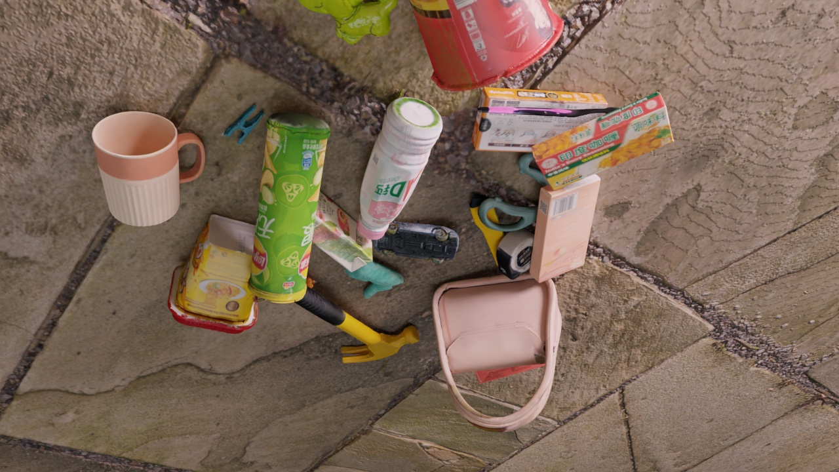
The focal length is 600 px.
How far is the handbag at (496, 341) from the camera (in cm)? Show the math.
Edge pixels: (496, 276), (496, 431)
Real size parallel to the image plane ~ 22.7 cm
Size in the image = 431 - 276 = 155 px
Depth = focal length * real size / size in the image = 600 * 22.7 / 155 = 87.9 cm
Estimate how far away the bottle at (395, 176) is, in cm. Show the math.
Edge pixels: (420, 99), (370, 239)
Real size parallel to the image plane ~ 18.4 cm
Size in the image = sqrt((420 - 370)**2 + (239 - 99)**2) = 149 px
Depth = focal length * real size / size in the image = 600 * 18.4 / 149 = 74.1 cm
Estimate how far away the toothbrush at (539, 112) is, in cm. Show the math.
Edge pixels: (477, 110), (609, 112)
Real size parallel to the image plane ~ 15.5 cm
Size in the image = sqrt((609 - 477)**2 + (112 - 110)**2) = 132 px
Depth = focal length * real size / size in the image = 600 * 15.5 / 132 = 70.5 cm
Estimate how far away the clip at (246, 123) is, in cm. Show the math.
Edge pixels: (254, 103), (226, 136)
Real size parallel to the image plane ~ 5.0 cm
Size in the image = sqrt((254 - 226)**2 + (136 - 103)**2) = 43 px
Depth = focal length * real size / size in the image = 600 * 5.0 / 43 = 69.8 cm
